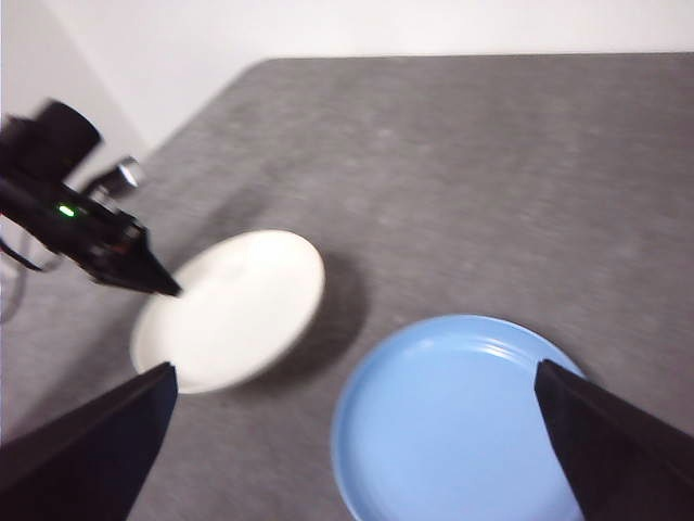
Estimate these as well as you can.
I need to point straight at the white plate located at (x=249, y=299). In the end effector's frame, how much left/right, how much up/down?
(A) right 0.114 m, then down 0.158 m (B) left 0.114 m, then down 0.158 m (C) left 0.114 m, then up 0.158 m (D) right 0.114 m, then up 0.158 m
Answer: (B) left 0.114 m, then down 0.158 m
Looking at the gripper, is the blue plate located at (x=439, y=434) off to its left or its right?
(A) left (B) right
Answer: (B) right
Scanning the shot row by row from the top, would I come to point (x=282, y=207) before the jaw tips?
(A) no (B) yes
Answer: (B) yes
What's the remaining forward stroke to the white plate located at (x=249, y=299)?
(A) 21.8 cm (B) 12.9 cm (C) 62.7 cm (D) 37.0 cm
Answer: (D) 37.0 cm
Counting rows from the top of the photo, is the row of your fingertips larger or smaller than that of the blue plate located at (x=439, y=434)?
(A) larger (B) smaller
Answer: (B) smaller
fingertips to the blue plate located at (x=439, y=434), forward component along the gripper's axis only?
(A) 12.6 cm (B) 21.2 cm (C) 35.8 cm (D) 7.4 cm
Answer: (B) 21.2 cm
